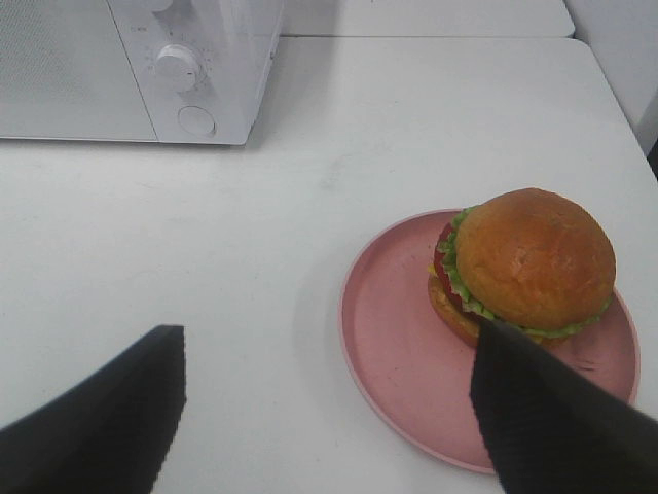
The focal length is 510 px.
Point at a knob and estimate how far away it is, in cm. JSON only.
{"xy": [177, 62], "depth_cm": 44.0}
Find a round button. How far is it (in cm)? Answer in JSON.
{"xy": [195, 118], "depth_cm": 50.3}
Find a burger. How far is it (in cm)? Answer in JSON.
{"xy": [524, 259], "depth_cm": 31.1}
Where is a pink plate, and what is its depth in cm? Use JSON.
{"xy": [409, 365], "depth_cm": 37.8}
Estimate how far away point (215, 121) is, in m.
0.504
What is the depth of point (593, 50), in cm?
64.8
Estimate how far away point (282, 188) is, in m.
0.504
